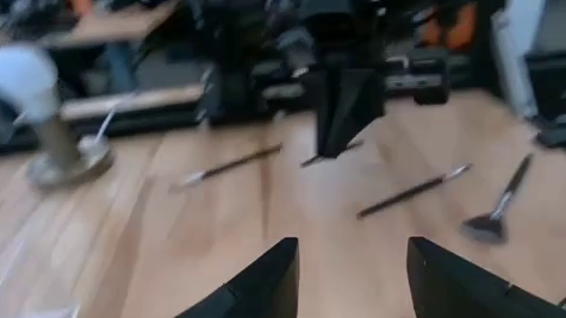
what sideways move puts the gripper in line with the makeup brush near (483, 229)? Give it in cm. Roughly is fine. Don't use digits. Right by thirteen centimetres
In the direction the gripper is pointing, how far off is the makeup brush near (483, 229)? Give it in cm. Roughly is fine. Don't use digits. Twenty centimetres
